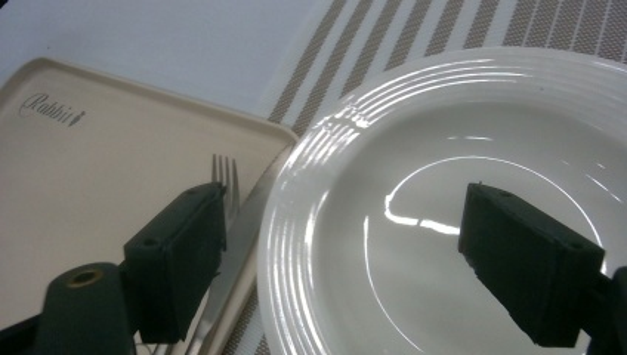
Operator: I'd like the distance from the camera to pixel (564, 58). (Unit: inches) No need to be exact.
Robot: 6
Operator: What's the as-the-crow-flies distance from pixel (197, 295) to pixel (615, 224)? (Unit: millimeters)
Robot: 179
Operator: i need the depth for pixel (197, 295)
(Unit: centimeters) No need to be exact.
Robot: 8
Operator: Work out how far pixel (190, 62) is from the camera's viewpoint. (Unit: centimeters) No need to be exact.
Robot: 29
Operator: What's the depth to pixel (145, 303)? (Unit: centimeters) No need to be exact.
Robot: 7
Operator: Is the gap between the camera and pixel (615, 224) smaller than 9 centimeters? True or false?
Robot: false
